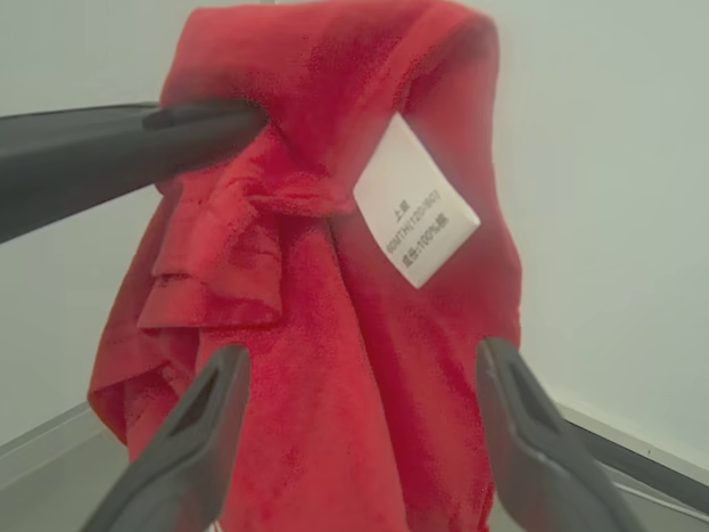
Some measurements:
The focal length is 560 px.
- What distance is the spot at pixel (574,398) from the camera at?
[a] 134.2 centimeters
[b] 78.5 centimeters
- b
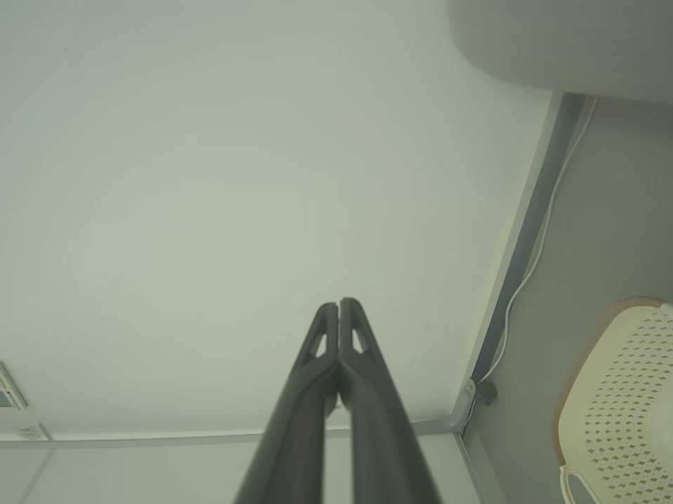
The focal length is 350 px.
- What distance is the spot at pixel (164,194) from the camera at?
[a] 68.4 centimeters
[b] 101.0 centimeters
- a
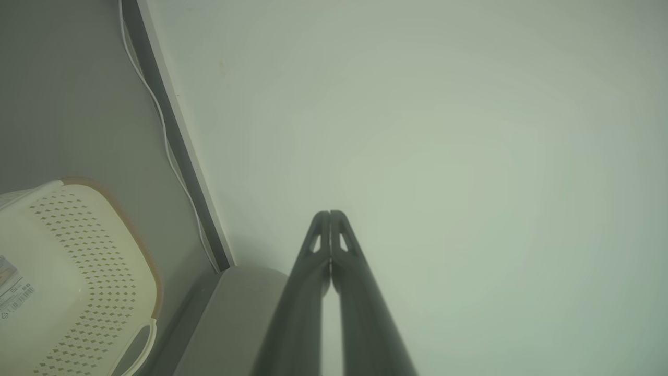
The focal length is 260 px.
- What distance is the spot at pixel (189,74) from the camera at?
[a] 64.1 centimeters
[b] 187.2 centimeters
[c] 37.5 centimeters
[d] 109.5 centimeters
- a
